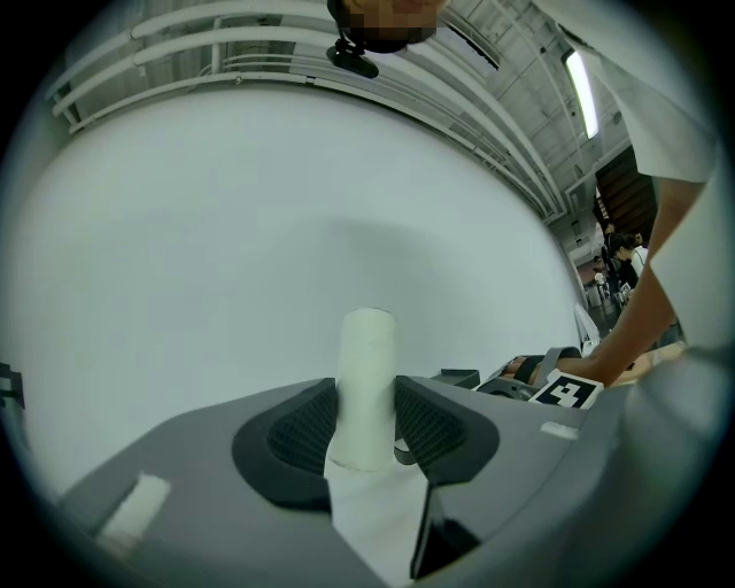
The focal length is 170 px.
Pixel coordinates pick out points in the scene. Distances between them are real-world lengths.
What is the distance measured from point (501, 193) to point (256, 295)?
143.3 cm

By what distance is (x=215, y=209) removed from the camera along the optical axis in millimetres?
233

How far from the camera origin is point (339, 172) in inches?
14.77

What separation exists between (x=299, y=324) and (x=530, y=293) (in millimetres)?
884

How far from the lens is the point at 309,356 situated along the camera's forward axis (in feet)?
0.733

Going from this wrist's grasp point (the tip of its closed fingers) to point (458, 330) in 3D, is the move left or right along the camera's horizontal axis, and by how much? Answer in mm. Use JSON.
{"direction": "right", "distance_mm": 192}

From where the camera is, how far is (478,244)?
51.5 cm

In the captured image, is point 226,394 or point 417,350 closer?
point 226,394

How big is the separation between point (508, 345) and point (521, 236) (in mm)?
764

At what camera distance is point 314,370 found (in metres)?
0.219

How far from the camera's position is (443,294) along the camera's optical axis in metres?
0.368

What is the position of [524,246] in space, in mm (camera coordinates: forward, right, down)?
(737, 851, -256)

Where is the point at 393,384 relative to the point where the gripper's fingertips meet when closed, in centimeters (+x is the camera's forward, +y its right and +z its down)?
(0.3, 1.0, 1.0)

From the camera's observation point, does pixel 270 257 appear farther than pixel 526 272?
No

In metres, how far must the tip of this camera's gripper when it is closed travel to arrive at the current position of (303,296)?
0.179

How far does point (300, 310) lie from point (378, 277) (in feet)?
0.484

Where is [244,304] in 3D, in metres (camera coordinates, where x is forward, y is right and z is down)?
(0.210, -0.171, 0.016)

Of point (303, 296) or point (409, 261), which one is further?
point (409, 261)

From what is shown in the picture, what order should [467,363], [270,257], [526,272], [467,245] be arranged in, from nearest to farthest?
[270,257], [467,363], [467,245], [526,272]

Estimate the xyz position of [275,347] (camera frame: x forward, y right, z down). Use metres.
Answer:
(0.210, -0.124, 0.072)

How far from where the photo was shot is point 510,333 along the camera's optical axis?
44.0cm

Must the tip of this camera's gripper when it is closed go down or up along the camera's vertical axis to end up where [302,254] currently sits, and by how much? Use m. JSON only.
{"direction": "up", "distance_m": 0.117}

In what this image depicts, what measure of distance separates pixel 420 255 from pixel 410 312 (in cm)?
14.4

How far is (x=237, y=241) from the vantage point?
0.765 ft

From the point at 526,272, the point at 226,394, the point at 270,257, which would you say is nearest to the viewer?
the point at 226,394

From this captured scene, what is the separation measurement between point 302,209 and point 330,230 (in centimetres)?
6.9

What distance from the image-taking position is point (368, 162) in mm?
437
